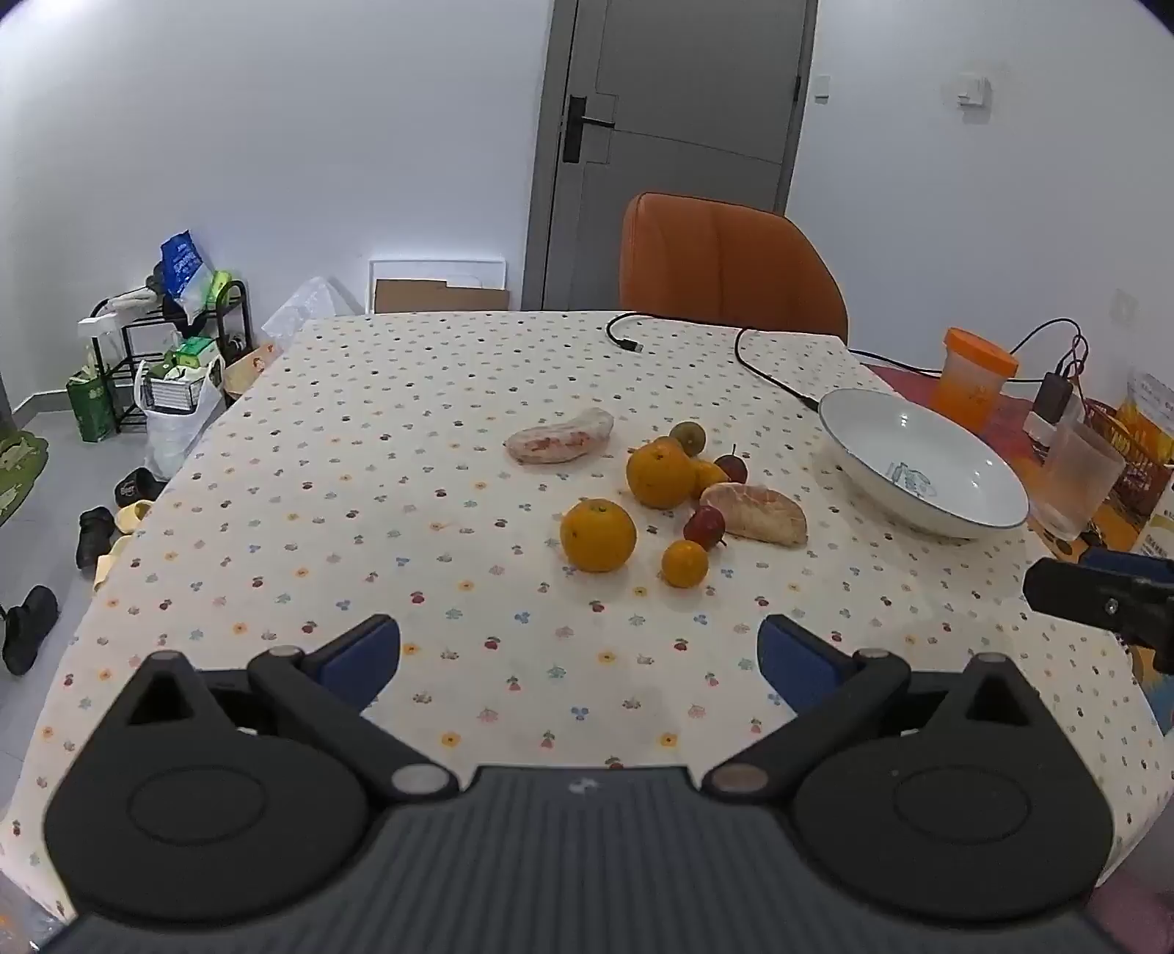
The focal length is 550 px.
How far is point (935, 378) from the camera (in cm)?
69.4
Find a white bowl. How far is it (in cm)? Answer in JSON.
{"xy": [907, 455], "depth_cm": 44.0}
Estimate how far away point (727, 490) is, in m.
0.335
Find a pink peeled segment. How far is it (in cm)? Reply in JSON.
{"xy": [580, 435], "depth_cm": 36.7}
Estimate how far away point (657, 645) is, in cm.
25.2
